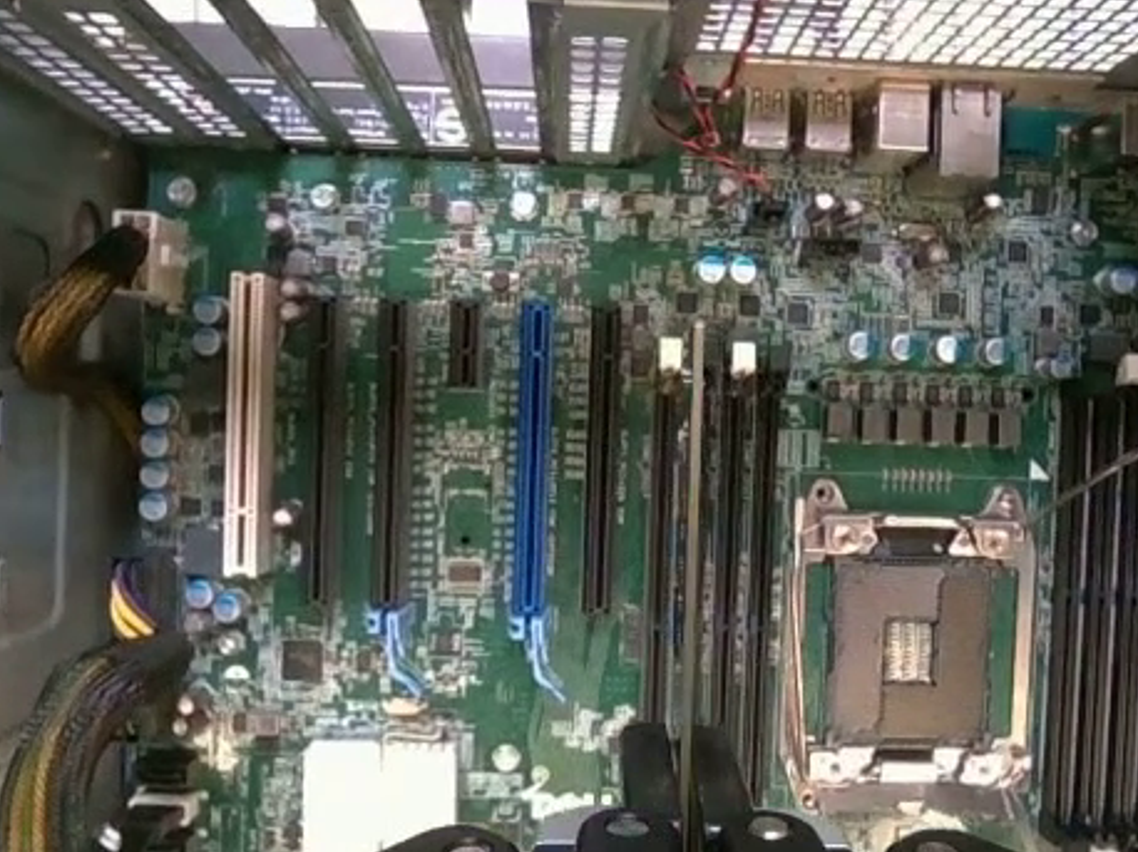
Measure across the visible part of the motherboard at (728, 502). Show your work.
Physical size ≈ 27.6 cm
Edge pixels: (141, 541), (1059, 481)
Apparent size = √((1059 - 141)² + (541 - 481)²) = 920 px
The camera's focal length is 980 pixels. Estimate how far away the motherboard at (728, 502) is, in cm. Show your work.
Depth = focal length × physical size / apparent size = 980 × 27.6 / 920 = 29.4 cm
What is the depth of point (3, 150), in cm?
22.6
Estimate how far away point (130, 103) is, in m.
0.246
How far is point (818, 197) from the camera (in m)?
0.280
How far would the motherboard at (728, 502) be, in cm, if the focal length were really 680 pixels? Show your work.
Depth = focal length × physical size / apparent size = 680 × 27.6 / 920 = 20.4 cm
